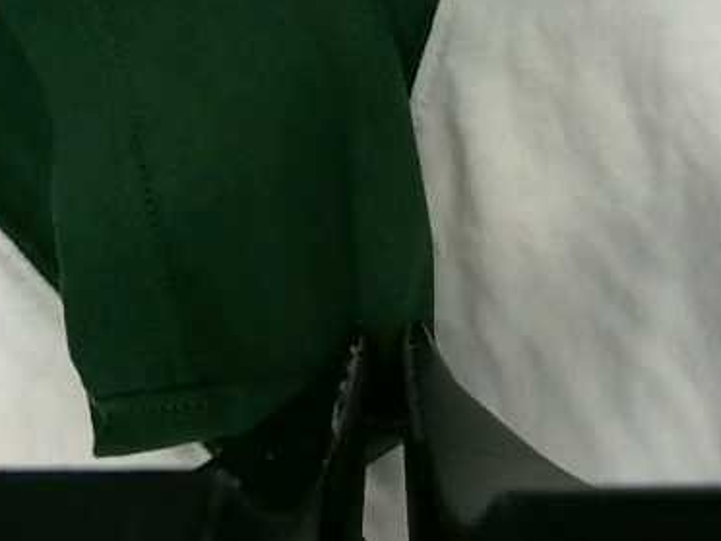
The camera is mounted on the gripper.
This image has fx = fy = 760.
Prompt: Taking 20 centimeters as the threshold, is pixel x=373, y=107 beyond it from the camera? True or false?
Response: False.

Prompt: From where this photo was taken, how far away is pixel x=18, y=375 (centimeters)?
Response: It's 19.1 centimeters away.

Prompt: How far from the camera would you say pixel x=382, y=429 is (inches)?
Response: I'd say 6.0 inches.

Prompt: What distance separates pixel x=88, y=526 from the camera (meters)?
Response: About 0.034 meters from the camera.

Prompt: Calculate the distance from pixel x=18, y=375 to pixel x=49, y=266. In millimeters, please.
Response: Just about 29 millimeters.

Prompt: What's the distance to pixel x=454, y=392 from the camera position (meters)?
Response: Its depth is about 0.106 meters.

